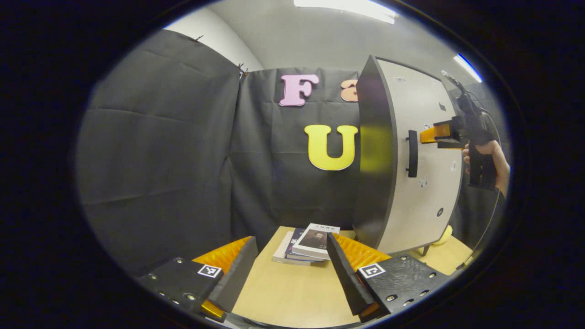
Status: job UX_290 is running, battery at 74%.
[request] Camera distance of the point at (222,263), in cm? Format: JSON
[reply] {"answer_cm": 8.2}
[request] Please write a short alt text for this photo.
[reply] A fisheye view from a gripper facing a table, a pale cabinet door and dark fabric with colourful letters on it.
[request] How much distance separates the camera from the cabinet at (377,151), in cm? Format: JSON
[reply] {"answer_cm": 49.0}
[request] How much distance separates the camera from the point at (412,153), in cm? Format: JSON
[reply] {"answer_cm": 31.0}
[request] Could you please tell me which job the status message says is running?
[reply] The job that is running is UX_290.
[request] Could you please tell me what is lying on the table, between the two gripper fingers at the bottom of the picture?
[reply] It is a small stack of books.
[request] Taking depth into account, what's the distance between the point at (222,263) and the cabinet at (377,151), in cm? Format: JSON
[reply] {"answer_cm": 58.0}
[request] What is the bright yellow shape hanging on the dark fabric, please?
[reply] It is a decorative letter U.
